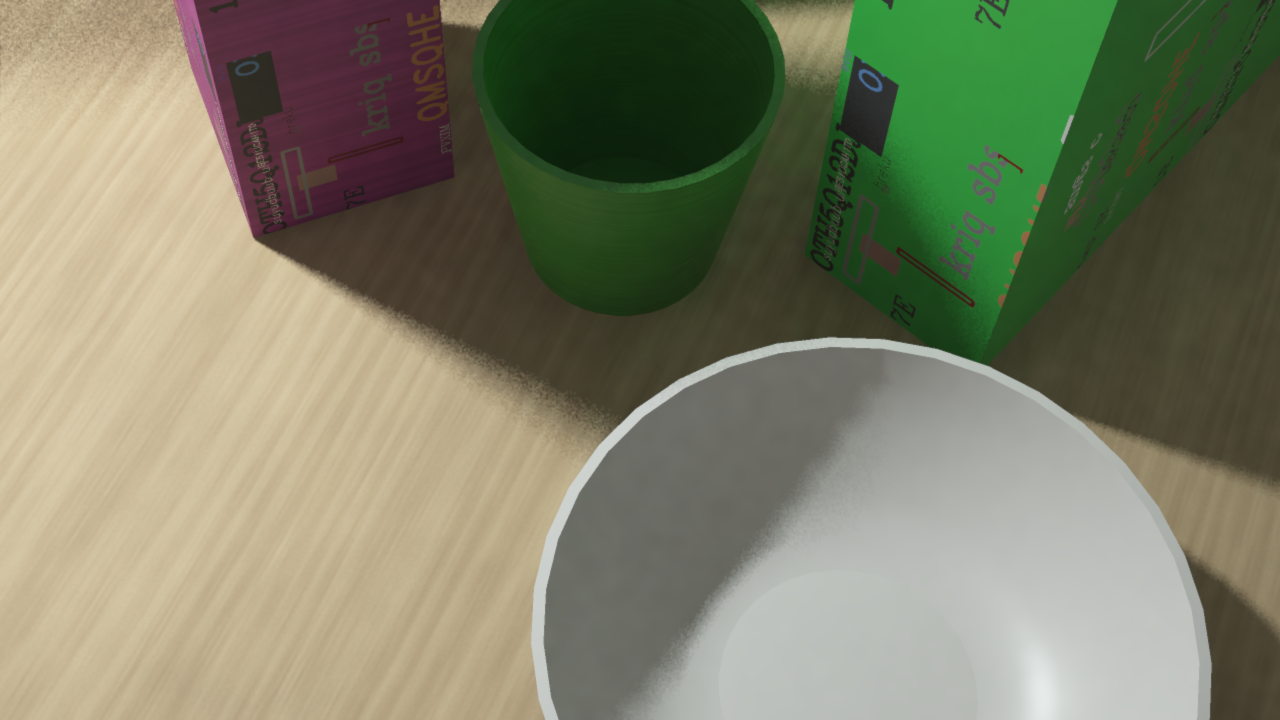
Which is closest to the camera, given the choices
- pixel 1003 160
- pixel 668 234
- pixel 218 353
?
pixel 1003 160

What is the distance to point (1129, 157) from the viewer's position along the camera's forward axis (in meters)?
0.52

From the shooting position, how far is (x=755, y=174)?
584 millimetres

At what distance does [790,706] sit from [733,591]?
3.6 cm

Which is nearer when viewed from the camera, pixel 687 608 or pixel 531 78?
pixel 687 608

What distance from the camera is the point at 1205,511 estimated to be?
527mm

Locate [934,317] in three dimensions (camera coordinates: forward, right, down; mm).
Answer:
(539, 87, -13)

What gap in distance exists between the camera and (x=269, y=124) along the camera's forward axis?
1.716ft

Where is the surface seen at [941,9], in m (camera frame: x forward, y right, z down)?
(0.448, 0.074, -0.086)

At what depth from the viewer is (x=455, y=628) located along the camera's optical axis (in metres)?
0.50

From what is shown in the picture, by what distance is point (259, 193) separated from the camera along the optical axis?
0.55 metres

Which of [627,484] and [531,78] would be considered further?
[531,78]

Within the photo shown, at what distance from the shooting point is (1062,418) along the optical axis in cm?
48.7

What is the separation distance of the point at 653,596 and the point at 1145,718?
13.0cm

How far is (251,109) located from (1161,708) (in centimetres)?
29.2

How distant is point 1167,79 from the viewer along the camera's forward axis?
19.62 inches

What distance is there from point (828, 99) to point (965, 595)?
18.0 centimetres

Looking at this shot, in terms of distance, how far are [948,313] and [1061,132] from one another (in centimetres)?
9.7

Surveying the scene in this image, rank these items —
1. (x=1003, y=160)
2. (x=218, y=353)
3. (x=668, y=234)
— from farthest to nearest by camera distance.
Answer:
(x=218, y=353)
(x=668, y=234)
(x=1003, y=160)

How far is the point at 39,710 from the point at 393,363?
0.454 ft

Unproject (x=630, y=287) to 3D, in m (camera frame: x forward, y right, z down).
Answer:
(0.535, -0.003, -0.021)

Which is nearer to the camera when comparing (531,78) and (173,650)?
(173,650)

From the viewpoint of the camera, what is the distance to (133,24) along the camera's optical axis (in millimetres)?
607
